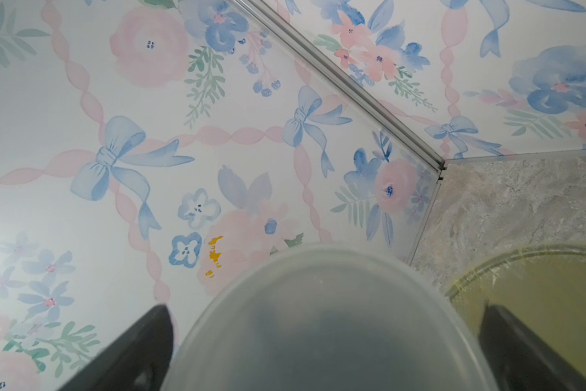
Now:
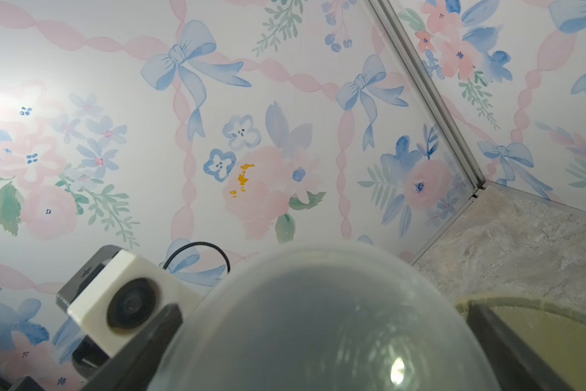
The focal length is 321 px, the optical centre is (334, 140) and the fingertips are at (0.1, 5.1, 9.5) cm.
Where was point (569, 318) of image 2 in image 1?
[546, 254]
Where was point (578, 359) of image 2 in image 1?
[570, 288]
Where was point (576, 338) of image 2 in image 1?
[559, 269]
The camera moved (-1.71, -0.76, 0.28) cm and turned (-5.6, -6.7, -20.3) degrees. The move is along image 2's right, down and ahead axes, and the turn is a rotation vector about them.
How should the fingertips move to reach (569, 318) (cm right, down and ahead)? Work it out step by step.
In image 1: (546, 254)
Lens distortion: small, but non-square pixels can throw off triangulation
Depth: about 24.7 cm
Right of the camera: about 18.2 cm
Down from the camera: about 12.8 cm
From the fingertips = (right, down, depth) - fingertips = (18.2, 12.8, 24.7) - (0.1, 5.1, 9.5) = (18.1, 7.7, 15.2) cm
If I closed now, would that point be between the fingertips? no
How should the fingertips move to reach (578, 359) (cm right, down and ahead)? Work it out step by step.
In image 1: (570, 288)
Lens distortion: small, but non-square pixels can throw off triangulation
Depth: about 24.2 cm
Right of the camera: about 18.6 cm
Down from the camera: about 15.4 cm
From the fingertips = (right, down, depth) - fingertips = (18.6, 15.4, 24.2) - (0.1, 5.1, 9.5) = (18.5, 10.3, 14.7) cm
If I closed now, would that point be between the fingertips? no
